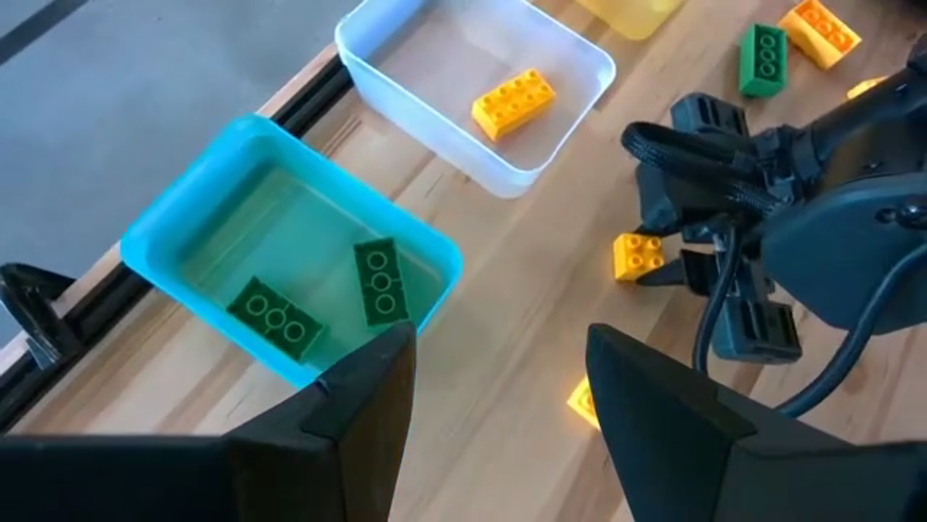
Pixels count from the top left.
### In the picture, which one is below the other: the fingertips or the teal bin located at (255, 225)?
The fingertips appear below the teal bin located at (255, 225) in the picture.

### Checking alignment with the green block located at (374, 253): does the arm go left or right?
To center on the green block located at (374, 253), the arm must translate left.

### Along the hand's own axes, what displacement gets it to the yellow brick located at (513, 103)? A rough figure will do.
Reaching the yellow brick located at (513, 103) means the fingers travel 0.03 metres right, 0.05 metres up and 0.31 metres forward.

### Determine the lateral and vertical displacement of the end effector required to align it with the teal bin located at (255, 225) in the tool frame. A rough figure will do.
The in-plane displacement from the gripper axis to the teal bin located at (255, 225) amounts to 0.17 metres left and 0.04 metres down.

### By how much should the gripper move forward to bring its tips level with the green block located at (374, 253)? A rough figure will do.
Depth-wise, along the approach, the green block located at (374, 253) lies in front of the fingers by 0.23 metres.

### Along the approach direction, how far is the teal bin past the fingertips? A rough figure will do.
For the fingertips to be even with the teal bin, the arm must advance 0.25 metres.

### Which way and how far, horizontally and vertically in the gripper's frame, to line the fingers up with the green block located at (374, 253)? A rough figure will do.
Aligning the claw with the green block located at (374, 253) in the gripper frame takes 0.08 metres left and 0.05 metres down.

